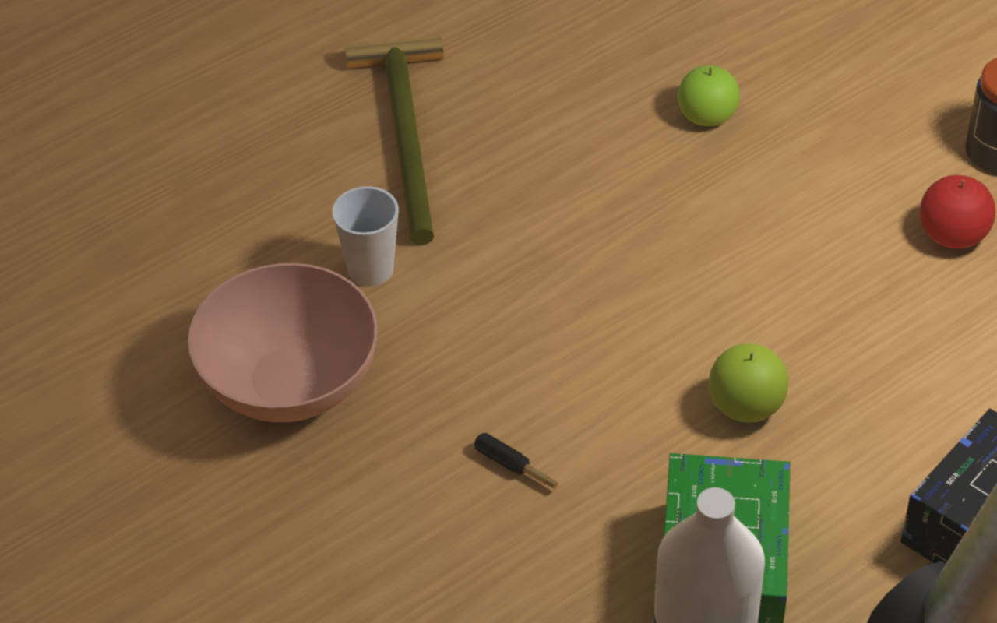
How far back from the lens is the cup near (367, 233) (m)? 2.32 m
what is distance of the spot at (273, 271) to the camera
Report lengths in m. 2.33 m
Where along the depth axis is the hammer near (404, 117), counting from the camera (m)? 2.52 m
